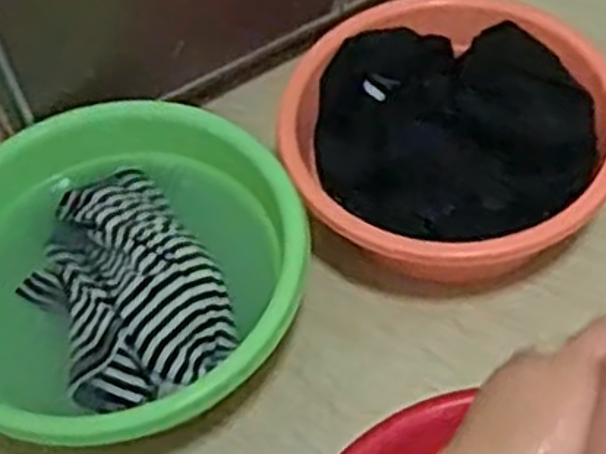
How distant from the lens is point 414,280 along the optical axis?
0.96 meters

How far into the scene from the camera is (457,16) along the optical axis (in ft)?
3.50

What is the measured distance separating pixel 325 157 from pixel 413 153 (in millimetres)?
89

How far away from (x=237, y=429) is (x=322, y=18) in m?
0.47

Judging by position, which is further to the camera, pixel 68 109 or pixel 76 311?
pixel 68 109

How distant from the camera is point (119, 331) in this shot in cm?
91.5

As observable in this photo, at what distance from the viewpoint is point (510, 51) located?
41.30 inches

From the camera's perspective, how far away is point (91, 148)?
1014 millimetres

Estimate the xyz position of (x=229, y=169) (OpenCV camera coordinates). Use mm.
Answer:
(-73, -57, 982)

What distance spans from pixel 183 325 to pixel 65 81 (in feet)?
0.99

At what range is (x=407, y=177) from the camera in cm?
98.1

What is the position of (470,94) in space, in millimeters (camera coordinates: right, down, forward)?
(175, -138, 1024)

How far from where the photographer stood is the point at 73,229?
997 mm

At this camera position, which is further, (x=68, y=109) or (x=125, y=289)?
(x=68, y=109)

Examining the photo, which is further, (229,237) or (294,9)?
(294,9)

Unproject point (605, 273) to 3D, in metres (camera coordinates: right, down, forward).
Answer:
(0.298, 0.045, 0.959)

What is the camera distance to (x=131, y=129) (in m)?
1.02

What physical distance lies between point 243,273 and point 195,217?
0.09 metres

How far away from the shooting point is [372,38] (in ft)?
3.45

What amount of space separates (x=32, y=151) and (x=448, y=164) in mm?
422
